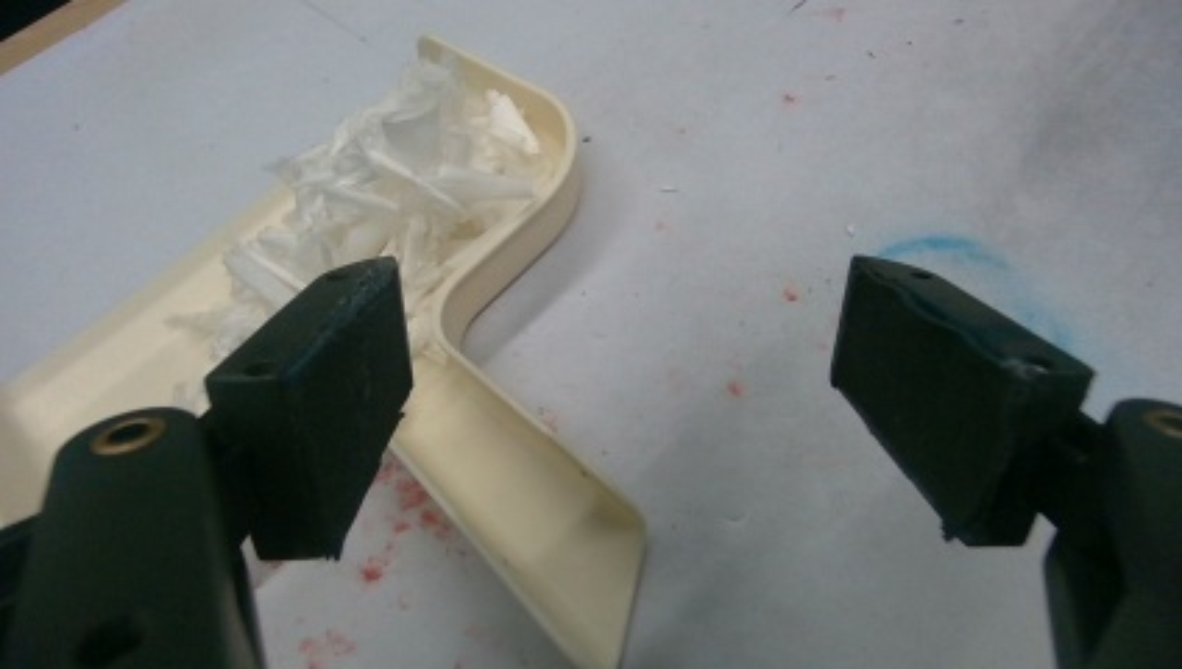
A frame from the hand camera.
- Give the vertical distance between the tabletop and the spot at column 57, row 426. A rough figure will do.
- 0.00 metres
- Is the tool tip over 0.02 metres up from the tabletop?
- yes
